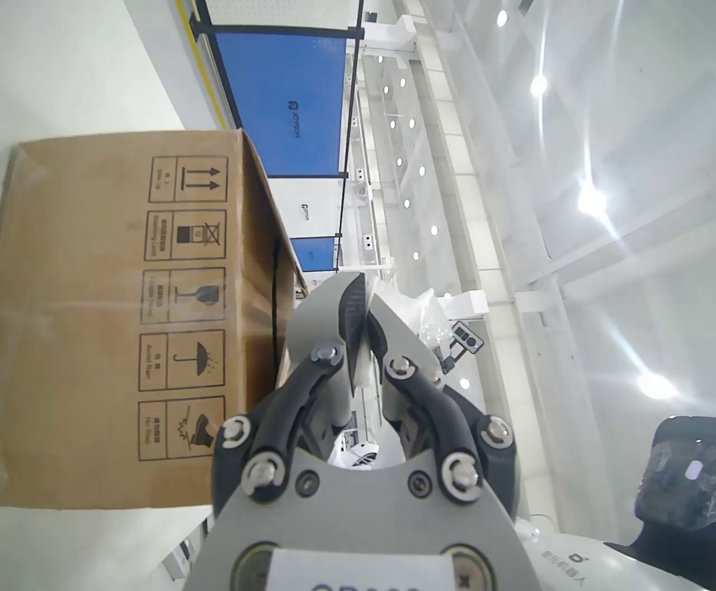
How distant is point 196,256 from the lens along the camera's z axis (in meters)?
0.160

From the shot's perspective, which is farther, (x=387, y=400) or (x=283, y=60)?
(x=283, y=60)

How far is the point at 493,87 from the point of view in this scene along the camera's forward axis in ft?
16.453

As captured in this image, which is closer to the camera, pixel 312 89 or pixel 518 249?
pixel 312 89

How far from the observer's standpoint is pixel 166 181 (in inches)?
6.49

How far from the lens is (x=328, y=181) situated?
3108mm

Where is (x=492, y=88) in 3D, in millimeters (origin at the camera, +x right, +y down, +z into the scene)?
(2484, -4078, 5046)

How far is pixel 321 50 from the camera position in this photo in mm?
1862

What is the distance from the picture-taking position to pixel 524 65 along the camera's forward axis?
431.7 centimetres

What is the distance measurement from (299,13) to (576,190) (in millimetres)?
4276

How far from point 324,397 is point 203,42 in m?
2.735

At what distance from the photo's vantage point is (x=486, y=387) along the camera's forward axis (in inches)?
216.47

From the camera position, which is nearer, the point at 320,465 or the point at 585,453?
the point at 320,465

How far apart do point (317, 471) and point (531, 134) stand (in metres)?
5.960

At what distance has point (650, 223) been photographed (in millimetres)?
3094

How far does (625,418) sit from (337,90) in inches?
211.55

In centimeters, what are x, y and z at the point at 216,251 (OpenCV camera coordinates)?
(-9.2, -2.8, 16.2)
